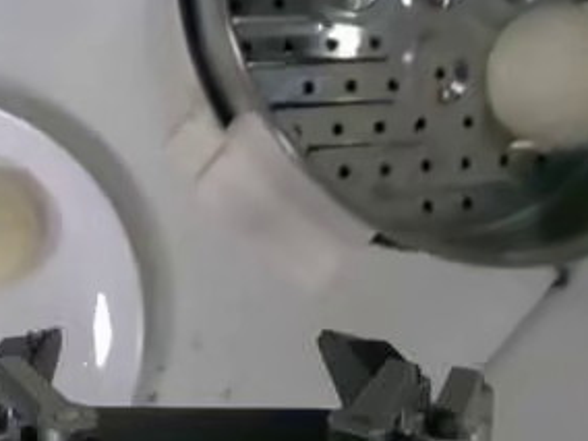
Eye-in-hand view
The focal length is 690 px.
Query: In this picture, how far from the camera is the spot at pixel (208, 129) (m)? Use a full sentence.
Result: From the viewpoint of this photo, the spot at pixel (208, 129) is 0.360 metres away.
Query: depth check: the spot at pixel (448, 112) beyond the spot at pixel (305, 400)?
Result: no
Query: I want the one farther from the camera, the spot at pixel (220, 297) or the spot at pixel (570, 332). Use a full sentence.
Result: Comparing the spot at pixel (220, 297) with the spot at pixel (570, 332), the object at greater depth is the spot at pixel (570, 332).
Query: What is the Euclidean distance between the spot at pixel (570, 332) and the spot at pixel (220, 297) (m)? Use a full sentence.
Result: The estimated distance from the spot at pixel (220, 297) to the spot at pixel (570, 332) is 0.300 metres.
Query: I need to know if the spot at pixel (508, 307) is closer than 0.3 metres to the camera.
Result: no
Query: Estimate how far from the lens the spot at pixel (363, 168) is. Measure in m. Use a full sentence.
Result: From the viewpoint of this photo, the spot at pixel (363, 168) is 0.388 metres away.
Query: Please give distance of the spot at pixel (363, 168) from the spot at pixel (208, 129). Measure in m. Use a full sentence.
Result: Going straight from the spot at pixel (363, 168) to the spot at pixel (208, 129) covers 0.089 metres.
